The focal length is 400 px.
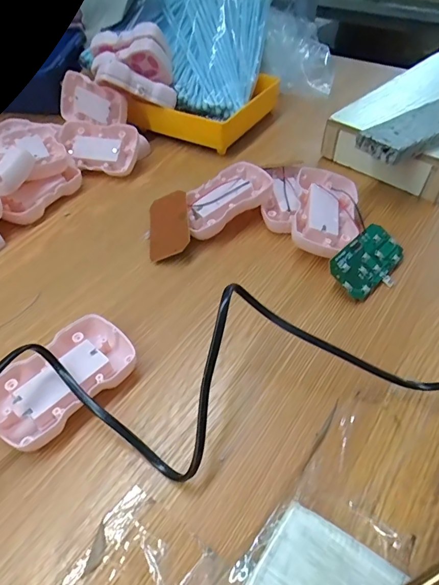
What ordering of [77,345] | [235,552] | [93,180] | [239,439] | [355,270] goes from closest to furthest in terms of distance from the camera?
1. [235,552]
2. [239,439]
3. [77,345]
4. [355,270]
5. [93,180]

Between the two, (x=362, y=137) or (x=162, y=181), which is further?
(x=162, y=181)

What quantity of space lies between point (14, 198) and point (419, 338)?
1.208 ft

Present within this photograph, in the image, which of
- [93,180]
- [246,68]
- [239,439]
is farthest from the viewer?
[246,68]

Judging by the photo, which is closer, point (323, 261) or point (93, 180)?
point (323, 261)

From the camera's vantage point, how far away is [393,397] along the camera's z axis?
24.6 cm

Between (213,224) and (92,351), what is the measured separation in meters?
0.148

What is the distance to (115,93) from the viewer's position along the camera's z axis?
0.434 metres

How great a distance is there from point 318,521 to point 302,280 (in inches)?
6.81

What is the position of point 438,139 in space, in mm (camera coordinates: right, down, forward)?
(202, -141, 367)

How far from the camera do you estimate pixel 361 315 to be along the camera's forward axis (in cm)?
29.0

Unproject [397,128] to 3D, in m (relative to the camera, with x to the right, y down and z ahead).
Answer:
(0.162, -0.150, 0.364)

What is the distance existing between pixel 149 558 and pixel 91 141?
0.388 metres

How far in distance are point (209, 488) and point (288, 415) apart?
0.208ft

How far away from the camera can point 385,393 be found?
24.7cm

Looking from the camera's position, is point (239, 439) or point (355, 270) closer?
point (239, 439)

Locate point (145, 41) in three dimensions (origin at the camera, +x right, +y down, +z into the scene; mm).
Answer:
(-80, -272, 431)

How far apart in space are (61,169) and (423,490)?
401 mm

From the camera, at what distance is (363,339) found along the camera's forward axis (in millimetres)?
276

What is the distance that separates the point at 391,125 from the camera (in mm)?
367

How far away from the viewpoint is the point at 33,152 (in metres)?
0.401

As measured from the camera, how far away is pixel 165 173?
1.412 feet

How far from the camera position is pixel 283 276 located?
0.326 metres
